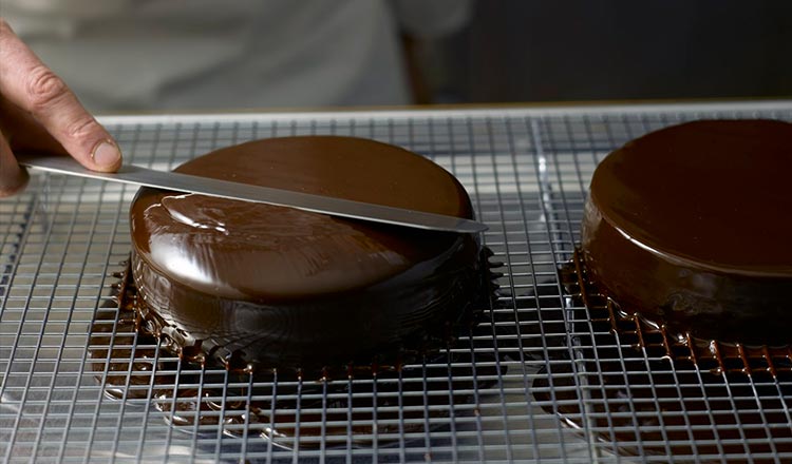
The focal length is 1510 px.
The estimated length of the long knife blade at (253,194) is 27.8 centimetres.
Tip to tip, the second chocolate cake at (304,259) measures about 19.4 centimetres.
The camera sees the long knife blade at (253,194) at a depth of 88.5 centimetres.
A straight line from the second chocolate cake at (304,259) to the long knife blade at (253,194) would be 7.3 centimetres long.
